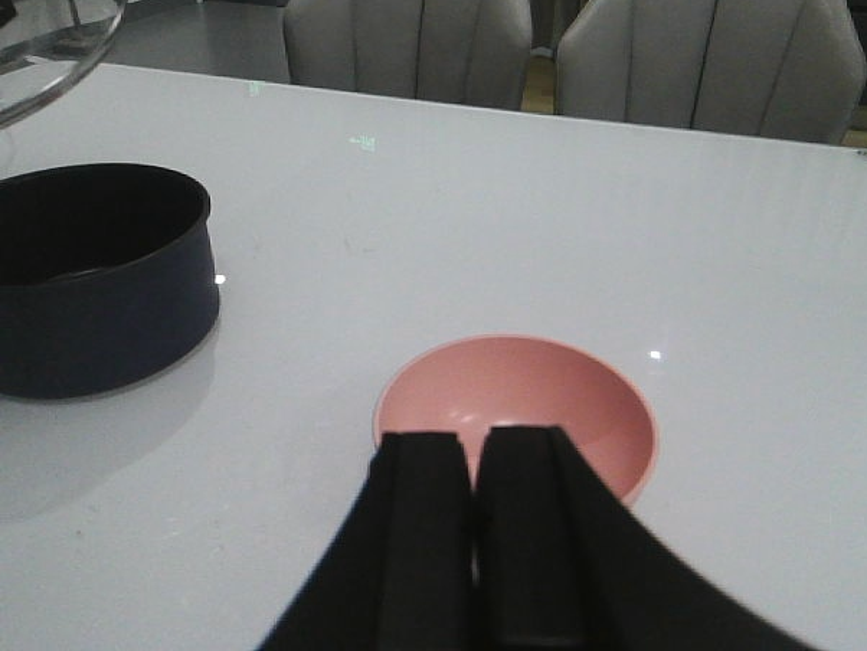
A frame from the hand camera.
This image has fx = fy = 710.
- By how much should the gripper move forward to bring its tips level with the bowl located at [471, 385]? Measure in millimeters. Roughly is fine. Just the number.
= 253
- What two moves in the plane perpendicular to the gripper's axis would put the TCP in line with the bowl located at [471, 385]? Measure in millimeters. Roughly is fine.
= 3 right and 118 down
